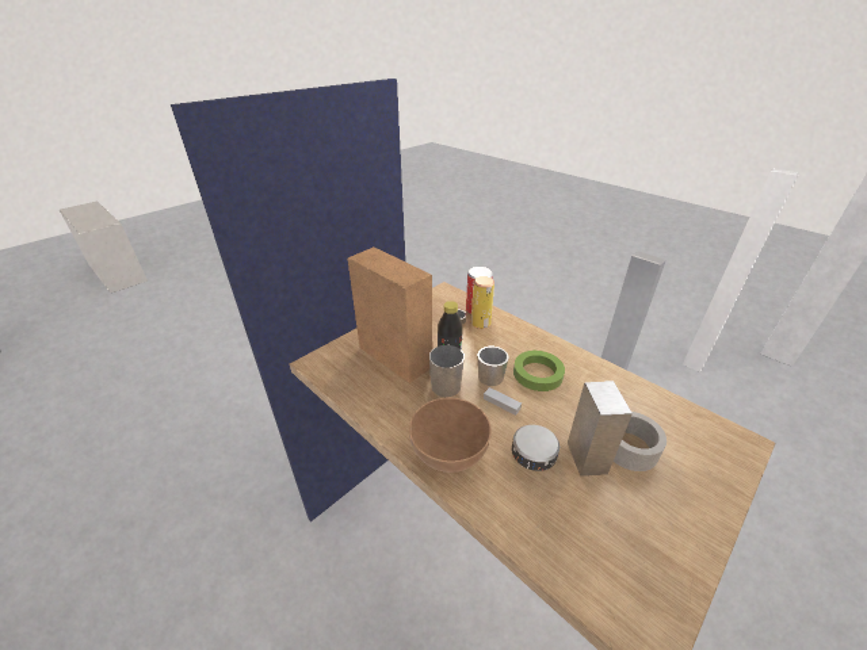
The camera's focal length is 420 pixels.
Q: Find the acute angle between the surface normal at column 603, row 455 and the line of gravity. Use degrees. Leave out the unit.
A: 90
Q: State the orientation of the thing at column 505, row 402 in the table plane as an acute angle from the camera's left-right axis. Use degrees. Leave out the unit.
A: 37
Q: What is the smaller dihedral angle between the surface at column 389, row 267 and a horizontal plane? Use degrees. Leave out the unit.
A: 0
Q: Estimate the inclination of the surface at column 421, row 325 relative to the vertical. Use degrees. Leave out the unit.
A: 0
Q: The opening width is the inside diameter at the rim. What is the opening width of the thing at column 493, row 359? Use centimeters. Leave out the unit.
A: 6.0
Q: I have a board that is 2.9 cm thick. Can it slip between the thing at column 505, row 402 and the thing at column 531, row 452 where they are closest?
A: yes
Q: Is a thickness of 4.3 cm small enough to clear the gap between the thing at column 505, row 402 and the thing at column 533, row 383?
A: yes
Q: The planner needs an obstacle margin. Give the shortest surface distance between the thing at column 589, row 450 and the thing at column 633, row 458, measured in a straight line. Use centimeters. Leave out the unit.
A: 1.4
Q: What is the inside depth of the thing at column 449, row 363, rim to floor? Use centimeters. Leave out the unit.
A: 8.1
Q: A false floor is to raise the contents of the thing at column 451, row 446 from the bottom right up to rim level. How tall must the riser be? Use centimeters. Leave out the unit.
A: 6.7
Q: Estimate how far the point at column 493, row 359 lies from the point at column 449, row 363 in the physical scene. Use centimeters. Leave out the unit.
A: 10.6
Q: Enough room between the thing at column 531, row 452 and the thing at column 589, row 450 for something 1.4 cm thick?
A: yes
